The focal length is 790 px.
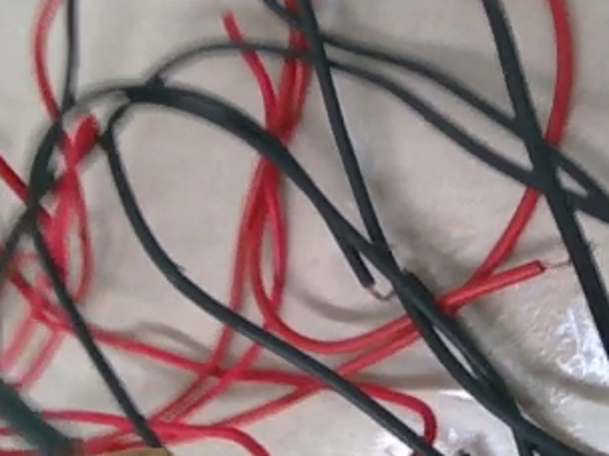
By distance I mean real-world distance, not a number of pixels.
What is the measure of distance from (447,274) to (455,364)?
0.067ft

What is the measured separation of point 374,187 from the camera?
0.616ft

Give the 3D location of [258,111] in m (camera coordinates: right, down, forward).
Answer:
(-0.012, -0.030, 0.207)

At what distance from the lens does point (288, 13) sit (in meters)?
0.19

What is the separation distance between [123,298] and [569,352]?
138mm

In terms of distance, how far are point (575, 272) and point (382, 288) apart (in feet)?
0.16

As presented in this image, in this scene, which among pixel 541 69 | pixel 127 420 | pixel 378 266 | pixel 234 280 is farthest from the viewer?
pixel 127 420

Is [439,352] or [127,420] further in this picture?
[127,420]

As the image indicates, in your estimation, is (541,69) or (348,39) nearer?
(541,69)

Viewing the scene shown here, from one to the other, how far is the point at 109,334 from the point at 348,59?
11.9 centimetres

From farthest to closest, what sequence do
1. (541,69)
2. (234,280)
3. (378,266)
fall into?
(234,280) → (378,266) → (541,69)

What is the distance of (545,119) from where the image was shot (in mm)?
161

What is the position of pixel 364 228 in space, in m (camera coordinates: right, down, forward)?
(0.015, 0.000, 0.191)

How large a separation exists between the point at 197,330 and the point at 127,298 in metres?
0.03

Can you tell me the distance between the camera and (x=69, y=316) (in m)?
0.25

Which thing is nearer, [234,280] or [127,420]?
[234,280]

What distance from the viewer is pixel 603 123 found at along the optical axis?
0.502 feet

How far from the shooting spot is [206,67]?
0.710 feet

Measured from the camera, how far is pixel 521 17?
0.16m

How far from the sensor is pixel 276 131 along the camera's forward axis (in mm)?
198

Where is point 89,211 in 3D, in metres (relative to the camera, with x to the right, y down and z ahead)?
(-0.065, -0.005, 0.251)

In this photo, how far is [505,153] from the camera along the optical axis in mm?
167

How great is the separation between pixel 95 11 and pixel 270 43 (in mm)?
71
